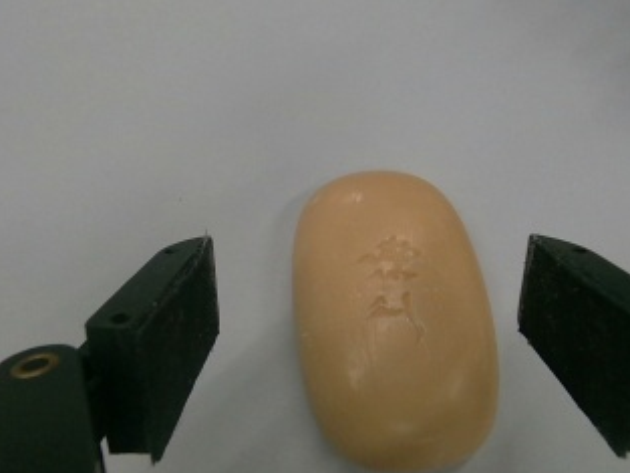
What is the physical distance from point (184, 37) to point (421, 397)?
7.34 inches

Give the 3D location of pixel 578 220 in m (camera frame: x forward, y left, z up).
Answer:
(0.160, -0.098, 0.006)

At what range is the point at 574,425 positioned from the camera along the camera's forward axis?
130 millimetres

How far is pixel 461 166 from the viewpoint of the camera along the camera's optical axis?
6.75 inches

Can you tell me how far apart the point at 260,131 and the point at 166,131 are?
0.04 m

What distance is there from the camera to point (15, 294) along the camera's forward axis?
15.2cm

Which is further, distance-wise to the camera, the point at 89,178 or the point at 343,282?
the point at 89,178

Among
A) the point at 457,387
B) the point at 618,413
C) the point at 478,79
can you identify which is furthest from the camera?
the point at 478,79

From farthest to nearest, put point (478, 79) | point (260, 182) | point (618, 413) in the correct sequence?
point (478, 79) > point (260, 182) > point (618, 413)

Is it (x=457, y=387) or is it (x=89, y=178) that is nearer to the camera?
(x=457, y=387)

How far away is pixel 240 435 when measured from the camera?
130mm

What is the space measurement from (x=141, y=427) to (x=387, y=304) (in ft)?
0.24

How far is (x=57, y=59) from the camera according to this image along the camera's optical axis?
0.658 ft

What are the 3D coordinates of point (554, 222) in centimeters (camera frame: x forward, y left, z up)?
(16.0, -8.9, 0.5)

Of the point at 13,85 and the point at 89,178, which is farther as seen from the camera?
the point at 13,85

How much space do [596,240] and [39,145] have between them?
0.721 feet

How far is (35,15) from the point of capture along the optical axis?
21.4cm

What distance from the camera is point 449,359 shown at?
0.12 meters

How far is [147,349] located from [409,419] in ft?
0.24

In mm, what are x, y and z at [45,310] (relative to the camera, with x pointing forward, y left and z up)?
(149, 91, -25)

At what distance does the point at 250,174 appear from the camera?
0.562 feet

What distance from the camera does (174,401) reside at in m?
0.08

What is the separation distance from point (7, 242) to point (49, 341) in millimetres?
44
